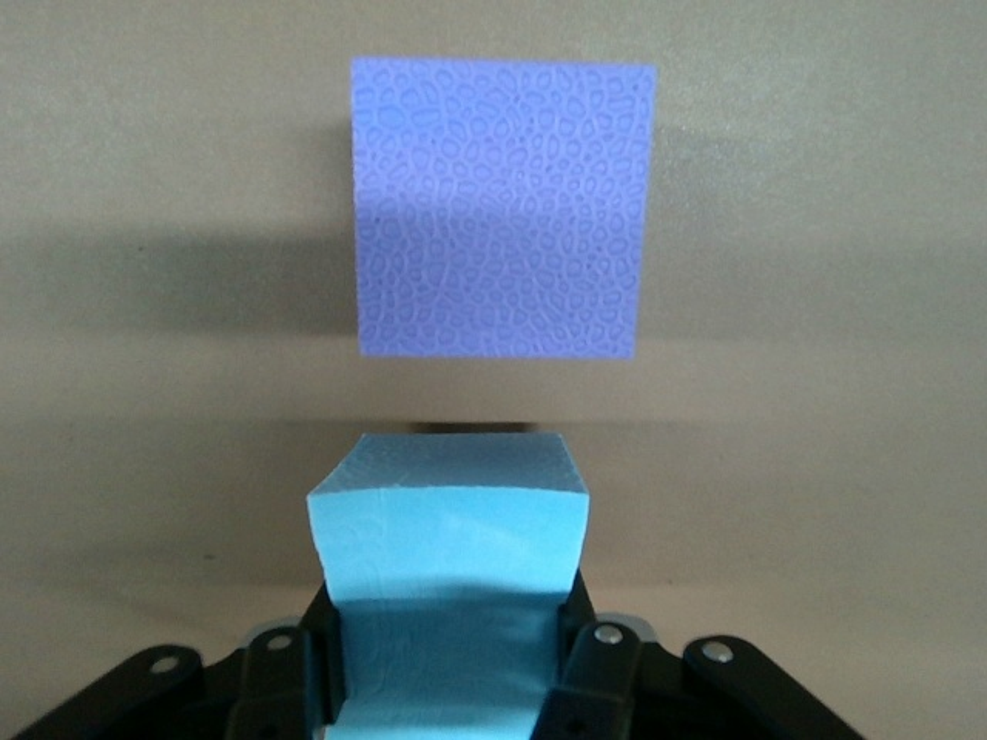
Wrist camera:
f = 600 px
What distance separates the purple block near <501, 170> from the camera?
Roughly 0.113 m.
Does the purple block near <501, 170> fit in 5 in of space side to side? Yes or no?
yes
